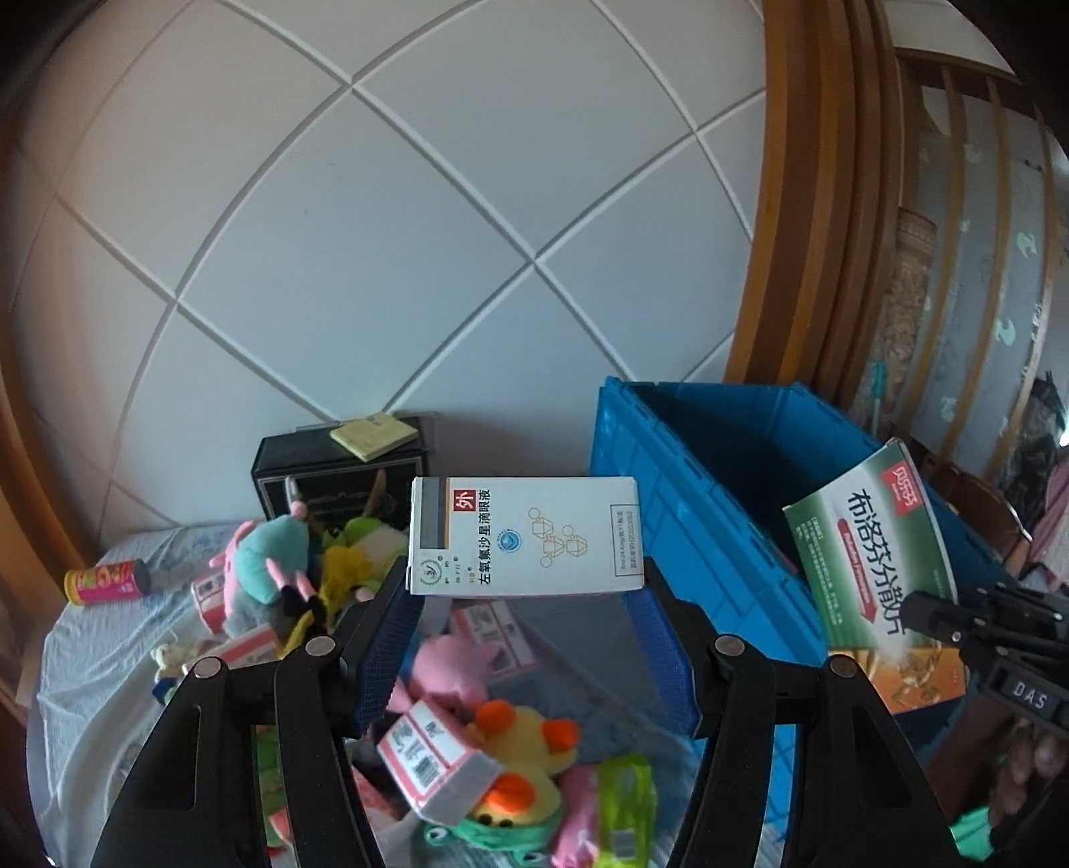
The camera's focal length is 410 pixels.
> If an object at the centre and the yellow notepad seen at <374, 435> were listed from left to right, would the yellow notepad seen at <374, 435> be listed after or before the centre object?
before
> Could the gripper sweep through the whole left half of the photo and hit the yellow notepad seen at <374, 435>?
yes
